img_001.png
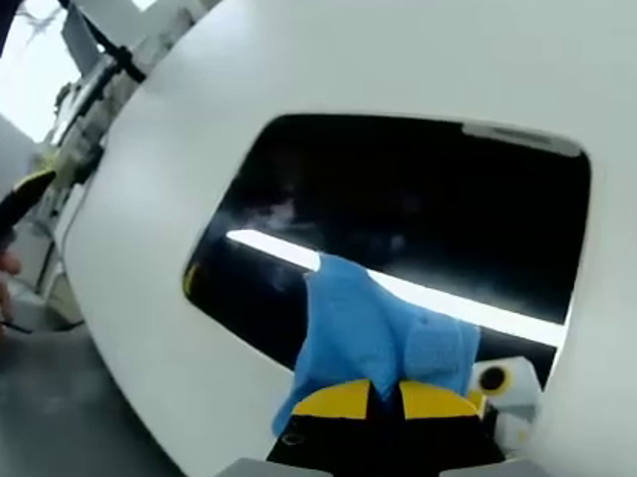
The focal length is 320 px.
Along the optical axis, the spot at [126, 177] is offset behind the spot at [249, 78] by 0.067 meters.
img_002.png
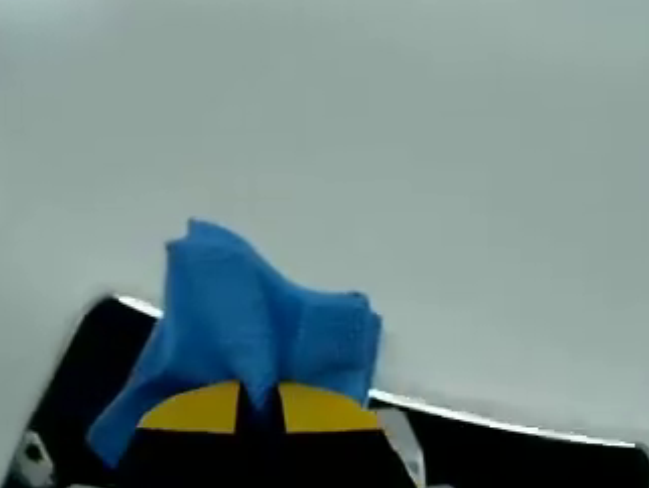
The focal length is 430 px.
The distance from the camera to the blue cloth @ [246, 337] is 0.117 meters.
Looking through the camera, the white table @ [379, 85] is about 0.192 meters away.
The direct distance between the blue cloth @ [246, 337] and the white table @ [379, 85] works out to 0.135 meters.
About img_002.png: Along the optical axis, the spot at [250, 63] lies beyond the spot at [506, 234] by 0.052 meters.
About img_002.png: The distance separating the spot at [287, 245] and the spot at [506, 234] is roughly 0.085 meters.
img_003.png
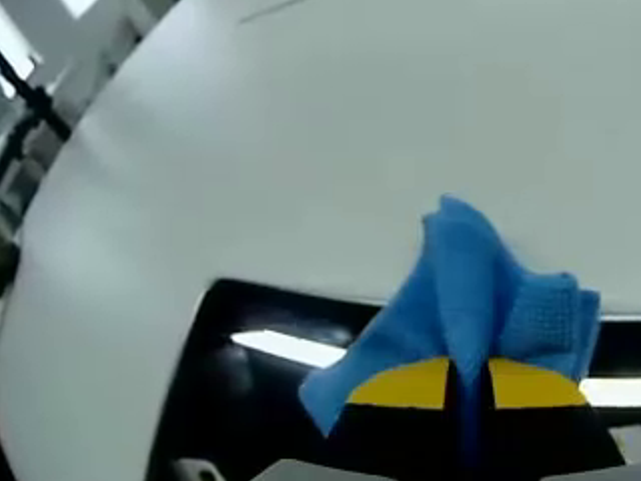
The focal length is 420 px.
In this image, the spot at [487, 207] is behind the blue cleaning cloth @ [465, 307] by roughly 0.046 meters.
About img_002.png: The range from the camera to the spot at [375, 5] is 0.221 meters.
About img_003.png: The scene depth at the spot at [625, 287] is 0.113 meters.
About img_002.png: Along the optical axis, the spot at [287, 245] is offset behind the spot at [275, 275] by 0.029 meters.
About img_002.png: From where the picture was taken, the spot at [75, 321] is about 0.151 meters away.
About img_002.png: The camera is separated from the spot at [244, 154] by 0.181 meters.
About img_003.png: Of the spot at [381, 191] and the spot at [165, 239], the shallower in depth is the spot at [381, 191].
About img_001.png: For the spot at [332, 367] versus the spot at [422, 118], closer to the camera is the spot at [332, 367].
